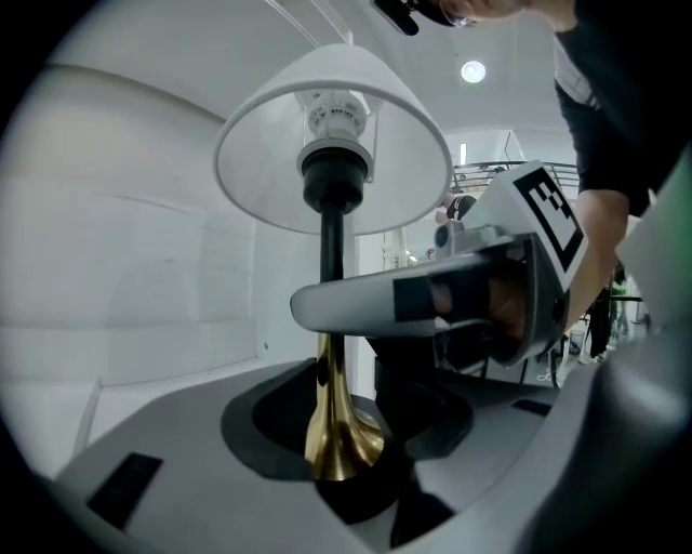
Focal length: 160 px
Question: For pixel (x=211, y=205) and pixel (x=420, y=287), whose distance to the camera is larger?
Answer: Pixel (x=211, y=205)

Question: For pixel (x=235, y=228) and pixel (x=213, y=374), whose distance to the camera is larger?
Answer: Pixel (x=235, y=228)

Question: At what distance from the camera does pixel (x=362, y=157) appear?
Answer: 9.7 centimeters

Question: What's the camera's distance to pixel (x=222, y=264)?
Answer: 26.8 centimeters

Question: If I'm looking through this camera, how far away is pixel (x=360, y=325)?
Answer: 7.7 centimeters

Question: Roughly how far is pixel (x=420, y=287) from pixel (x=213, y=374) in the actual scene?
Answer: 36.4 centimeters

